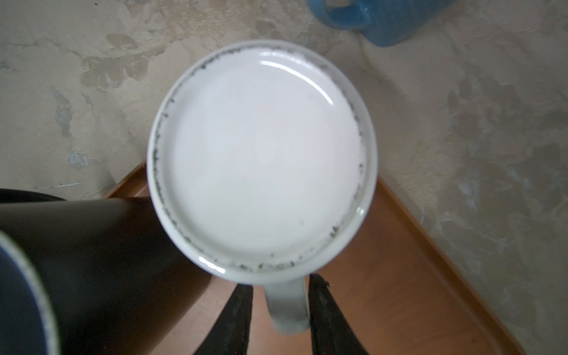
how much do i slide the jaws over and up or down so they're lined up on the white mug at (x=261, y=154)
Measure in cm. Answer in a sentence.
Translate 0.6 cm to the left and 6.3 cm up.
From this vantage point, how far off is the white mug in cm? Tell me briefly.
Depth: 6.8 cm.
